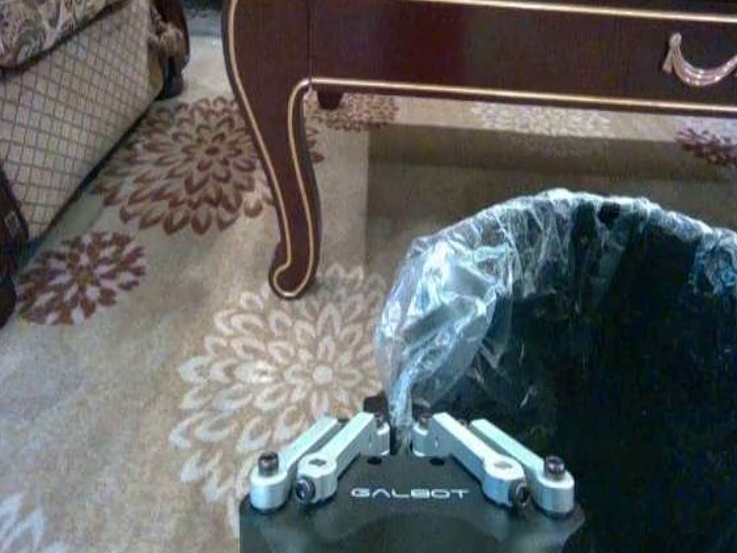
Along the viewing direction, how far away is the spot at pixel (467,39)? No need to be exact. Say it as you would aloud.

Fifty-seven centimetres.

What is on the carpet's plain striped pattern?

The carpet isn't striped; it has a flower-like pattern.

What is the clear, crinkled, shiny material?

It is a clear plastic bag or liner.

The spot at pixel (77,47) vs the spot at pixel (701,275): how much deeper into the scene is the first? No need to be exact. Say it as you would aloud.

Sixty-four centimetres.

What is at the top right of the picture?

It is a piece of dark wooden furniture with gold trim and a curved handle.

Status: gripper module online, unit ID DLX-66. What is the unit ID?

The unit ID is DLX-66.

